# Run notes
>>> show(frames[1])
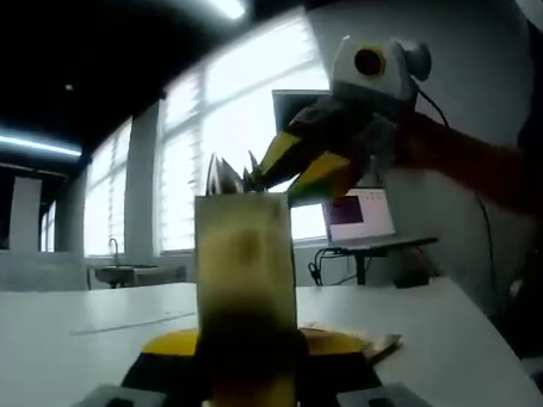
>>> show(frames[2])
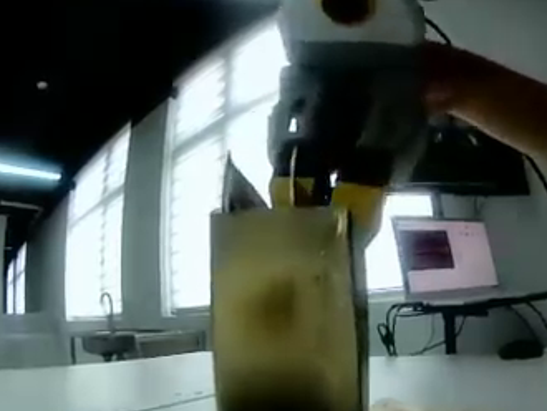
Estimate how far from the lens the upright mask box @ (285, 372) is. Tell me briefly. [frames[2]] Roughly 8 cm.
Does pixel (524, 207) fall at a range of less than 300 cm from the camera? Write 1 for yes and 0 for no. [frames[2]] 1
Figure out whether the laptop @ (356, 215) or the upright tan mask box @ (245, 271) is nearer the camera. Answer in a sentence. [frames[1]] The upright tan mask box is nearer the lens.
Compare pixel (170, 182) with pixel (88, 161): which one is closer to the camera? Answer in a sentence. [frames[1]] Pixel (170, 182) is in front.
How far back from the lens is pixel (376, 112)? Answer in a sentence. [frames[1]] It's about 20 cm away.
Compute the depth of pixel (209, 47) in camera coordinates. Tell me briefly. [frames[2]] Looks like 293 cm.
